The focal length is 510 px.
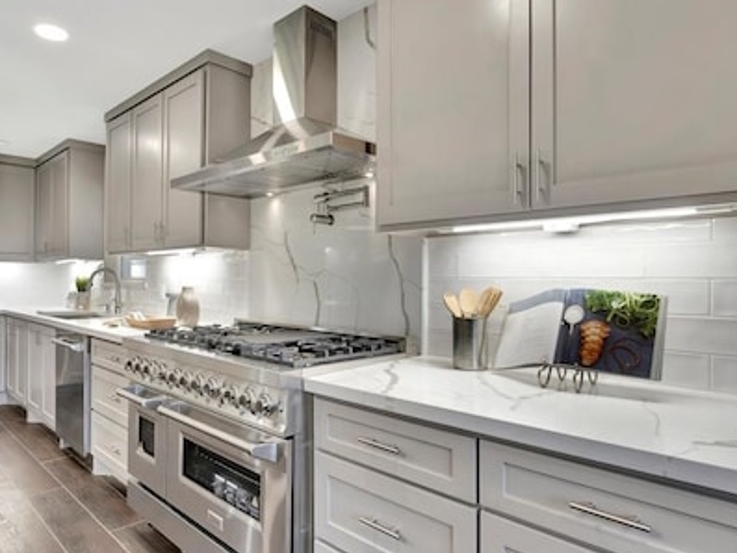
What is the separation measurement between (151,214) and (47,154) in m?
2.49

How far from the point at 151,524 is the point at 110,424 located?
71 centimetres

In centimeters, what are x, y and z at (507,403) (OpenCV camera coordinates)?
(33, 31, 127)

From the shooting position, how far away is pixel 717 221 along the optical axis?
1.40 meters

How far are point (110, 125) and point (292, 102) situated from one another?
6.15ft

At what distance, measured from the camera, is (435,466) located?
1.27 m

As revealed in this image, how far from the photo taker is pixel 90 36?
2.36 metres

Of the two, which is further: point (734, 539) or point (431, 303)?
point (431, 303)

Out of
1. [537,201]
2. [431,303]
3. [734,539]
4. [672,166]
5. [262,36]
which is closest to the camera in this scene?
[734,539]

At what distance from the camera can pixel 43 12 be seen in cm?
213

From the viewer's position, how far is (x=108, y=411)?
271cm

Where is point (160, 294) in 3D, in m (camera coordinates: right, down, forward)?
(-1.58, 0.13, 3.71)

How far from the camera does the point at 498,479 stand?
116cm

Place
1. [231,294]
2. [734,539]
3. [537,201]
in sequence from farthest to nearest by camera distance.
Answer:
[231,294] → [537,201] → [734,539]

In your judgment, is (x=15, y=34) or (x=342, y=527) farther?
(x=15, y=34)

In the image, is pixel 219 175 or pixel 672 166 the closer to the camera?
pixel 672 166

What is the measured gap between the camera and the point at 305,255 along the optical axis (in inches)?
98.2

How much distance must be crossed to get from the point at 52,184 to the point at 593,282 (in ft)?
15.7

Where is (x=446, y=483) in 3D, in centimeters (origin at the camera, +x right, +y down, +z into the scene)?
(18, 50, 124)

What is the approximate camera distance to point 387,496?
1367mm

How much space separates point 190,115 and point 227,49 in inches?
16.2

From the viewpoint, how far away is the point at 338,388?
4.76 feet

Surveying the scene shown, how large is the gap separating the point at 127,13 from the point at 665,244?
2.30m
